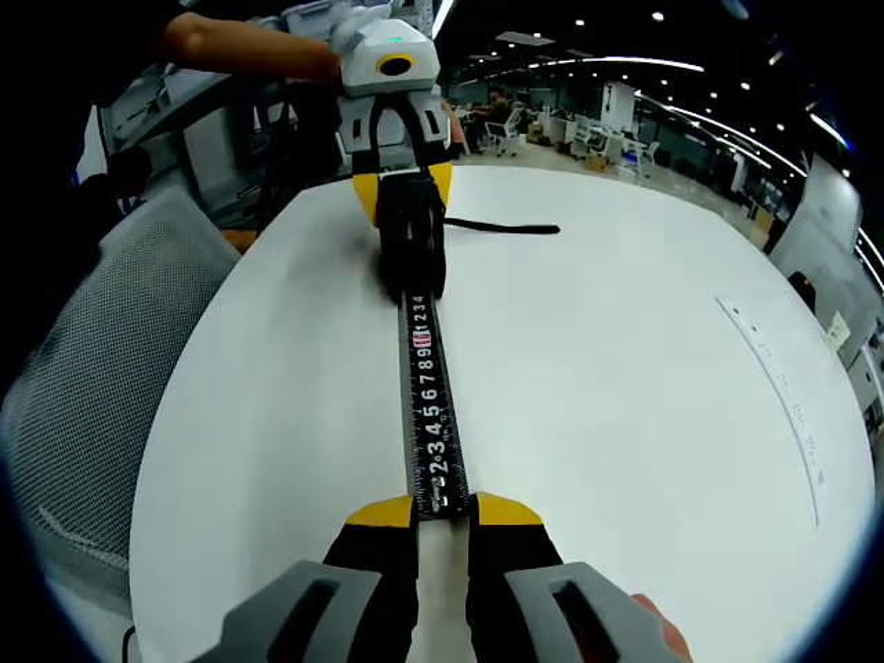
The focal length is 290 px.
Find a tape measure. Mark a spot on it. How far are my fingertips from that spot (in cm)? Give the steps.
Where the fingertips would meet: at (454, 485), depth ≈ 12.5 cm
Tape measure: at (439, 489), depth ≈ 11.9 cm
Ahead = object depth − fingertip depth = 11.9 − 12.5 = -0.6 cm
Right of the fingertips ≈ -0.6 cm
Down from the fingertips ≈ -0.1 cm
Straight-line distance = √(ahead² + right² + down²) = √((-0.6)² + (-0.6)² + (-0.1)²) = 0.9 cm
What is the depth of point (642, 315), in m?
0.211
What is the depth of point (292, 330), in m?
0.205
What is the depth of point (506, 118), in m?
2.998
